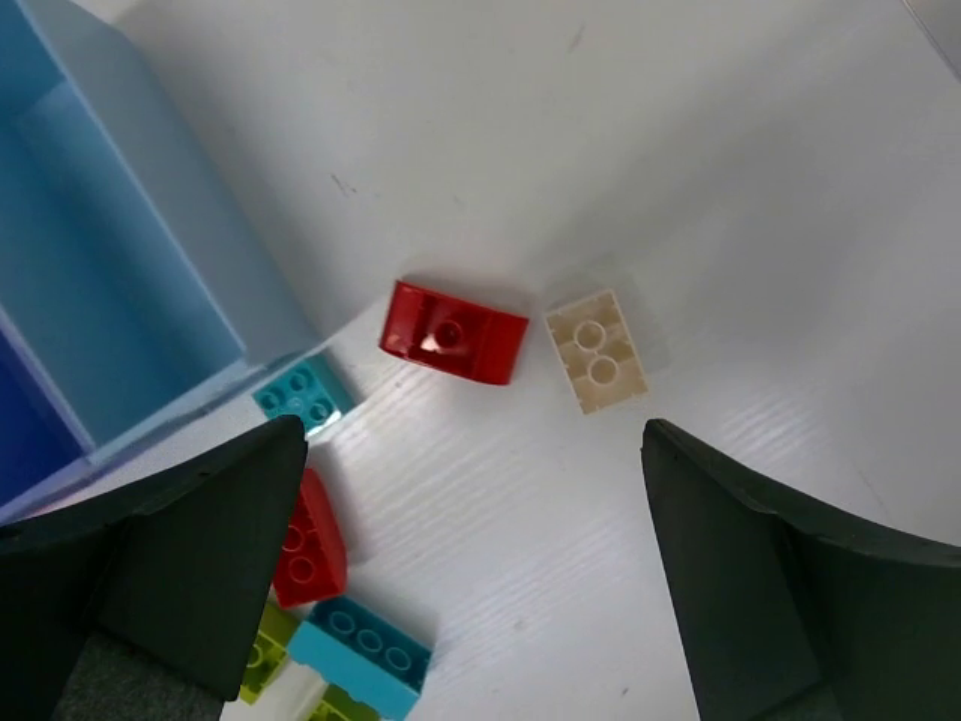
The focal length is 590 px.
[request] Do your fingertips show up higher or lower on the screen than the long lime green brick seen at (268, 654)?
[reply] higher
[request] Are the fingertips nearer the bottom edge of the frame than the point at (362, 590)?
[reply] no
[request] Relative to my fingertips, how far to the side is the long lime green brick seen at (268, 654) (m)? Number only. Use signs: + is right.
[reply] -0.102
